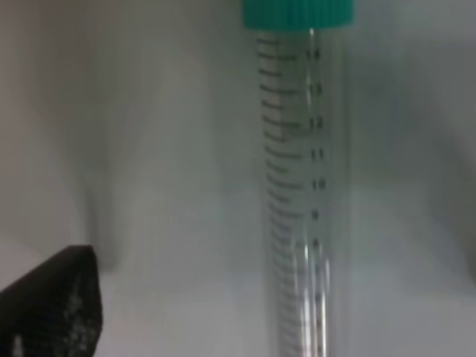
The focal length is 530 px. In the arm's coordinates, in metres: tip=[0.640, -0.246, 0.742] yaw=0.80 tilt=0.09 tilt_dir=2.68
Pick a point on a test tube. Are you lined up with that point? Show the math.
Test tube: pixel (299, 182)
Where the gripper would land: (299, 252)
Gap right in the image: about 0.000 m
Gap up in the image: about 0.019 m
Image right, in the arm's axes = (cos(yaw), sin(yaw)) = (cos(0.80), sin(0.80)) = (0.697, 0.717)
Image up, in the arm's axes = (-sin(yaw), cos(yaw)) = (-0.717, 0.697)
Move = gap right * image right + gap up * image up = 0.000 * (0.697, 0.717) + 0.019 * (-0.717, 0.697) = (-0.014, 0.013) m
New position = tip + move = (0.640, -0.246) + (-0.014, 0.013) = (0.626, -0.233) m
Length of the move = sqrt((-0.014)^2 + 0.013^2) = 0.019 m
Lined up (within 0.02 m)? 0.019 < 0.02, so yes
